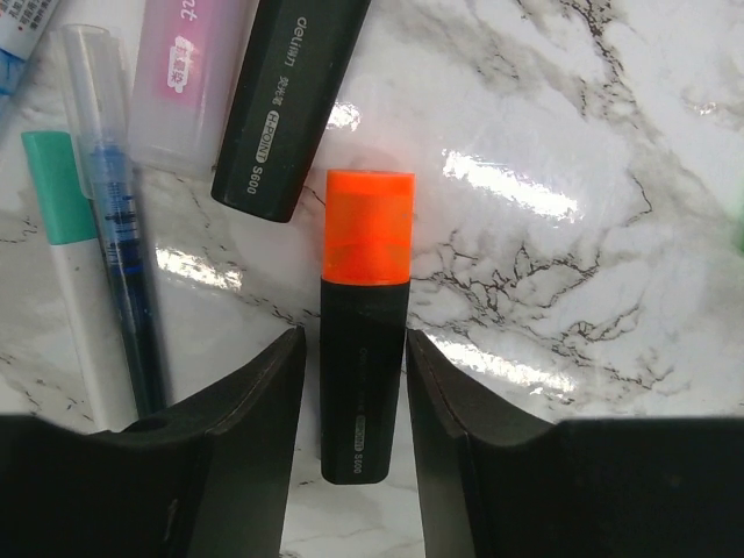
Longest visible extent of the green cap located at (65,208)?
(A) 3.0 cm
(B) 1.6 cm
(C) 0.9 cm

(A) 3.0 cm

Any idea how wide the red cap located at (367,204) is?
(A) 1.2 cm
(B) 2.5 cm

(B) 2.5 cm

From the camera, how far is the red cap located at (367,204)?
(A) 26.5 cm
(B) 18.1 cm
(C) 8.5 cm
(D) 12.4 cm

(D) 12.4 cm

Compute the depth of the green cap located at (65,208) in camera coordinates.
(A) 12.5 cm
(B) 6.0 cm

(A) 12.5 cm

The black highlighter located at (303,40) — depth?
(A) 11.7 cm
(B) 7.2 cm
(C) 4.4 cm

(A) 11.7 cm

